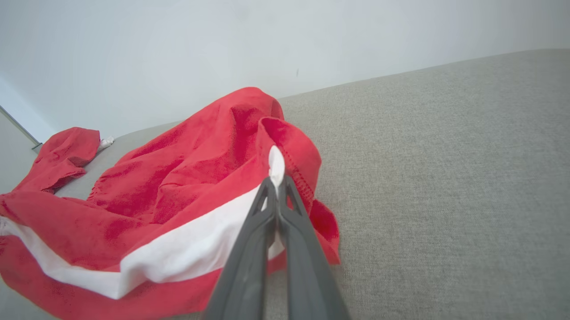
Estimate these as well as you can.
<question>From the camera's viewpoint, is point column 199, row 272 closer in than the garment near column 187, row 178?</question>
<answer>Yes</answer>
<question>Tell me which of point column 156, row 87 and point column 467, row 231 is more distant from the lens.</question>
<answer>Point column 156, row 87</answer>
<question>need distance point column 61, row 240 to the garment near column 187, row 178
(in cm)</question>
<answer>11.3 cm</answer>
<question>What depth does the camera see point column 529, row 225 at, in cm?</question>
<answer>13.4 cm</answer>
<question>Distance from point column 199, row 272 to point column 529, row 225, in cm?</question>
<answer>21.3 cm</answer>
